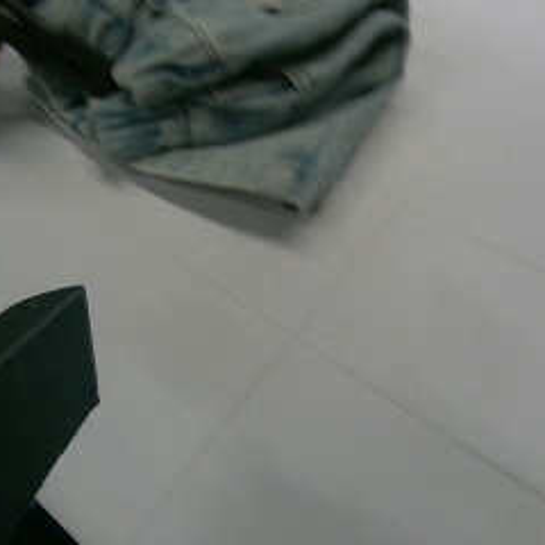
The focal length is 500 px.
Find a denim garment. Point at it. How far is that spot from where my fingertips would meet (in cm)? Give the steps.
Where the fingertips would meet: at (328, 300), depth: about 11.2 cm
Denim garment: at (255, 78), depth: about 25.4 cm
Ahead = object depth - fingertip depth = 25.4 - 11.2 = 14.2 cm
Right of the fingertips: about -2.6 cm
Down from the fingertips: about -10.6 cm
Distance = sqrt(ahead^2 + right^2 + down^2) = sqrt(14.2^2 + (-2.6)^2 + (-10.6)^2) = 17.9 cm
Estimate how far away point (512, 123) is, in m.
0.280
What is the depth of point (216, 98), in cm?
25.2
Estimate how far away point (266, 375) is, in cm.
20.4
